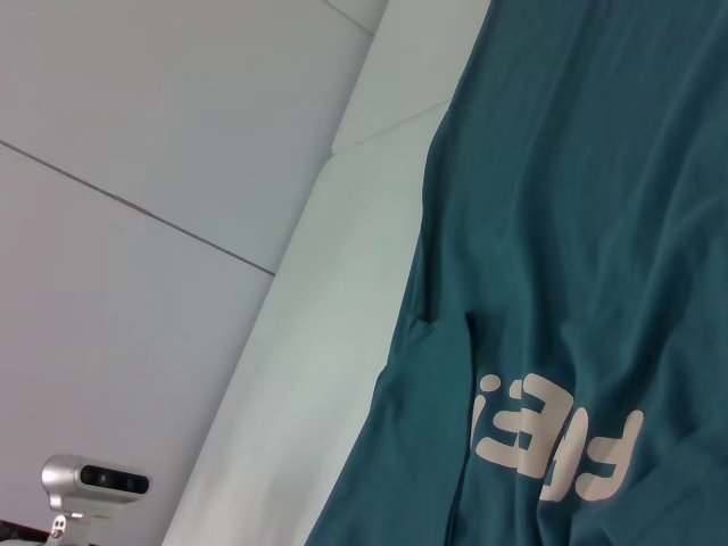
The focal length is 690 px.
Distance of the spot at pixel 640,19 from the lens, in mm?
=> The camera is 472 mm from the spot at pixel 640,19.
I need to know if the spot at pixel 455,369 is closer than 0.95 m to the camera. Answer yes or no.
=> Yes.
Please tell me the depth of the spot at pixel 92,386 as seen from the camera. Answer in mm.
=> Close to 874 mm.
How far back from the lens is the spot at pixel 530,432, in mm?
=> Roughly 378 mm.
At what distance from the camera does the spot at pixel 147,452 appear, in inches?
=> 35.6 in from the camera.
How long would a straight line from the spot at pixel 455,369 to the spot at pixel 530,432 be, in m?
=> I get 0.098 m.
